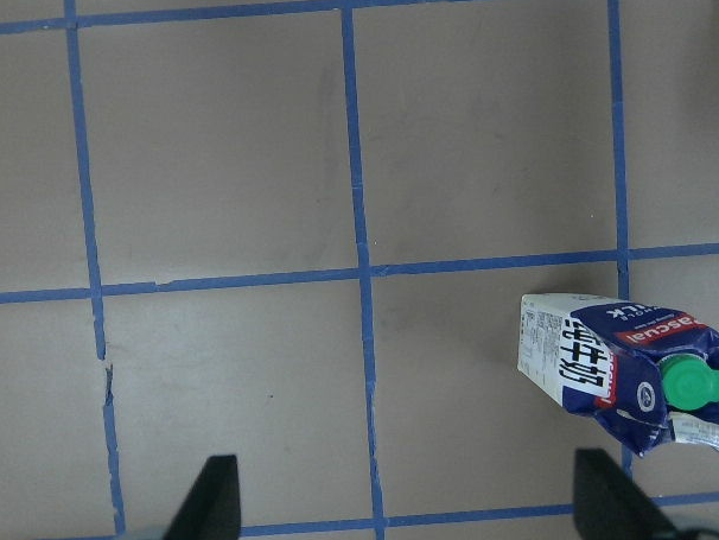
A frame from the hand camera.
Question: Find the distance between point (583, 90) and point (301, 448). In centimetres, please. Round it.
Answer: It comes to 41 cm.

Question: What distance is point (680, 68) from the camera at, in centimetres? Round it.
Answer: Its depth is about 49 cm.

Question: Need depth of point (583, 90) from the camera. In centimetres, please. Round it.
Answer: I'd estimate 49 cm.

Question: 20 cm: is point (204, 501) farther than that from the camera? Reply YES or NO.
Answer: NO.

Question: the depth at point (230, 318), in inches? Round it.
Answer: About 20 in.

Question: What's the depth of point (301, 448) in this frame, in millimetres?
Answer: 518 mm or so.

